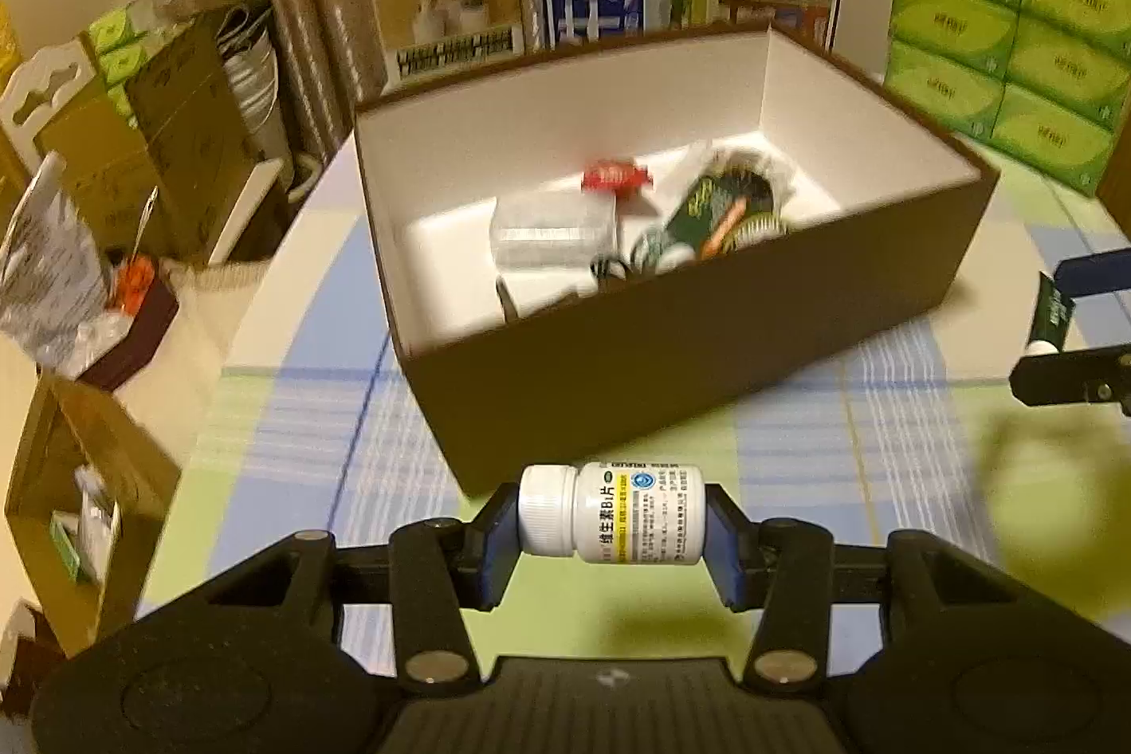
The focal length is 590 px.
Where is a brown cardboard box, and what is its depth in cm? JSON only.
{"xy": [576, 379], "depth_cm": 25.4}
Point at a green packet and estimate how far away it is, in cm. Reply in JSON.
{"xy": [962, 26], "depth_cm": 44.1}
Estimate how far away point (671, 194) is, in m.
0.45
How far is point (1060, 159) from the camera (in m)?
0.46
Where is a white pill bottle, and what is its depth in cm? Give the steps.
Location: (621, 512)
Edge pixels: (611, 563), (612, 462)
Size in the image = √((612 - 611)² + (563 - 462)²) = 101 px
Real size ≈ 2.5 cm
Depth = focal length · real size / size in the image = 590 · 2.5 / 101 = 14.6 cm
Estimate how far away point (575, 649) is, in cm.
24.4
